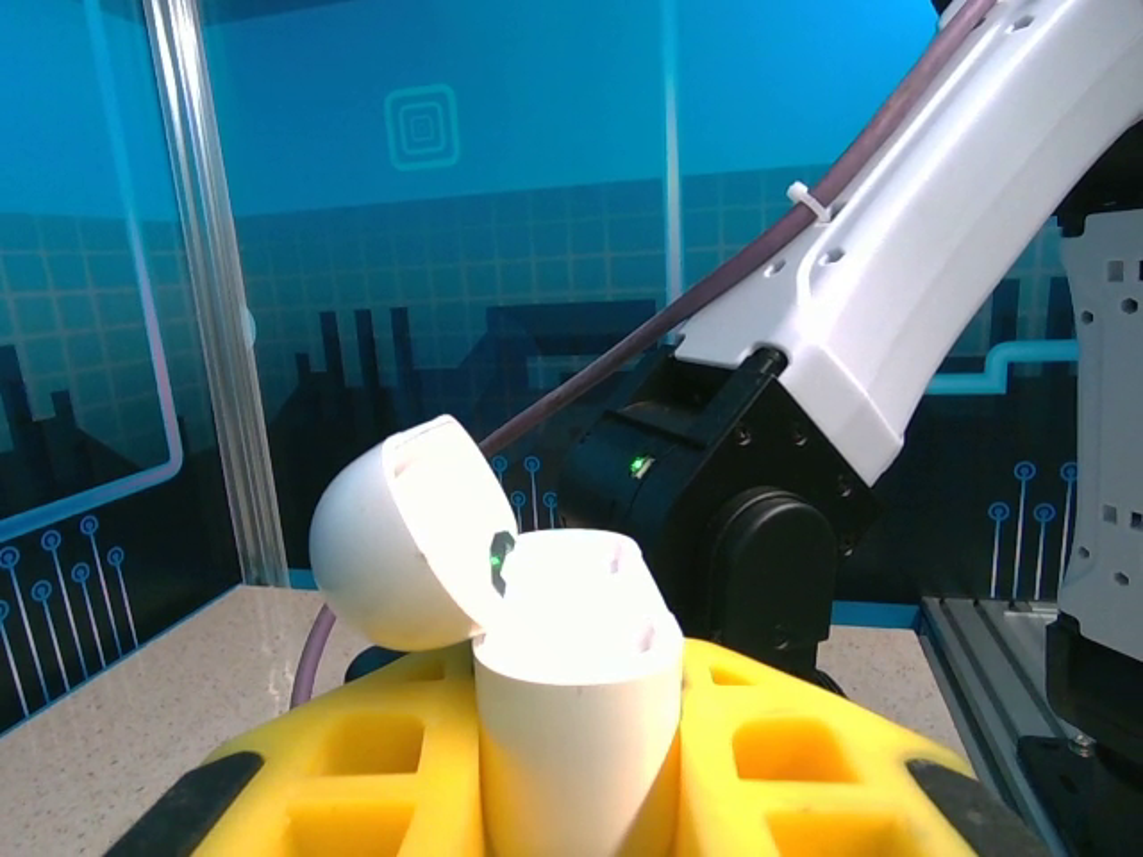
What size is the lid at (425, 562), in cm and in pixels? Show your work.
Physical span ≈ 2.2 cm
Edge pixels: (363, 456), (469, 637)
Apparent span = sqrt((469 - 363)^2 + (637 - 456)^2) = 210 px
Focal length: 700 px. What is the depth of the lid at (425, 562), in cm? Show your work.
Distance from the camera = focal length * physical span / apparent span = 700 * 2.2 / 210 = 7.3 cm
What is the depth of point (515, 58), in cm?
64.8
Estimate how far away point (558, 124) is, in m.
0.653
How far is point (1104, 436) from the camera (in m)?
0.290
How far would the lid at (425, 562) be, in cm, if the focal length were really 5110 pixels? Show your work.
Distance from the camera = focal length * physical span / apparent span = 5110 * 2.2 / 210 = 53.5 cm
